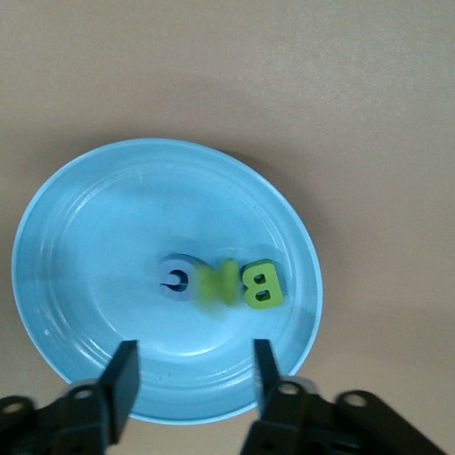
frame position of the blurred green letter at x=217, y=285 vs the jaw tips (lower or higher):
higher
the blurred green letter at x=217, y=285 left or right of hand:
right
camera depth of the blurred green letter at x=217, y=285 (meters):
0.245
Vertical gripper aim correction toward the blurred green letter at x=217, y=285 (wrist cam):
up
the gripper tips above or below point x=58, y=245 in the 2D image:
below
